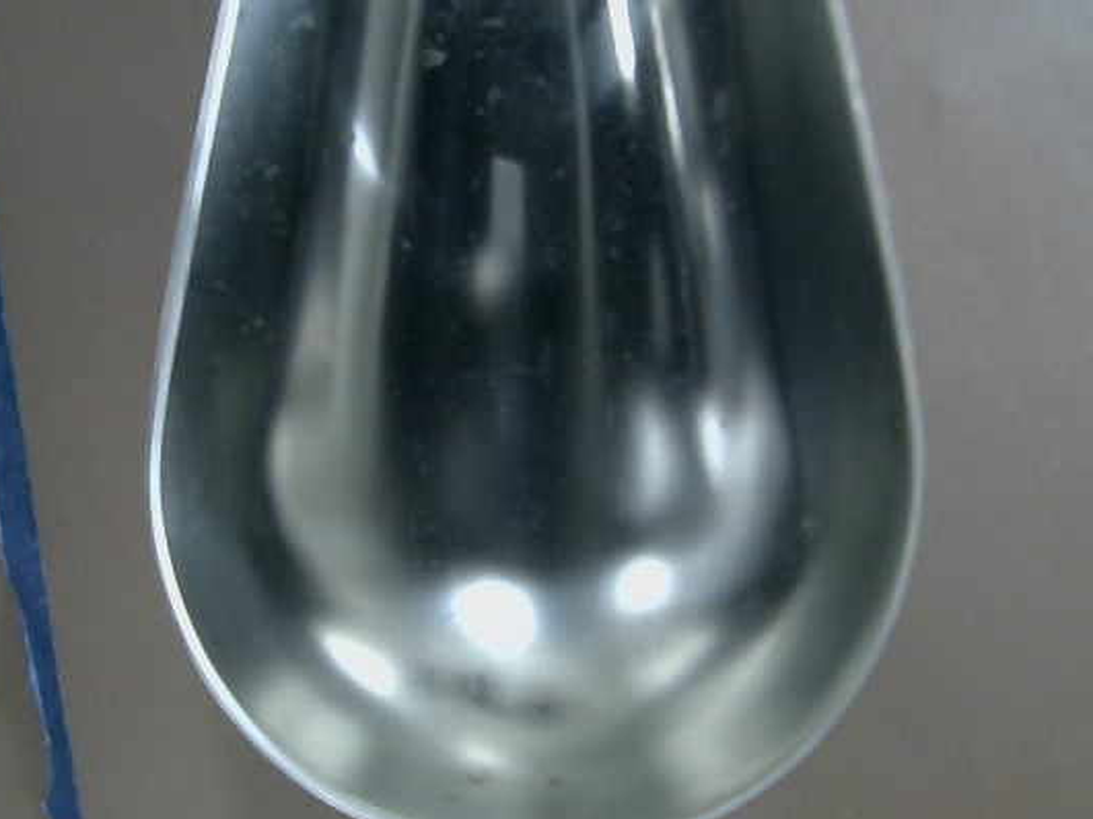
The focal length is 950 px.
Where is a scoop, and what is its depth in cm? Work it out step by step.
Pixel: (538, 426)
Edges: (151, 492), (917, 492)
Apparent size = 917 − 151 = 766 px
Actual size ≈ 12.9 cm
Distance from the camera = focal length × actual size / apparent size = 950 × 12.9 / 766 = 16.0 cm
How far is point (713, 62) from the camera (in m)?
0.161
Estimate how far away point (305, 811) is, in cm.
26.4
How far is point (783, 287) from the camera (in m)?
0.160
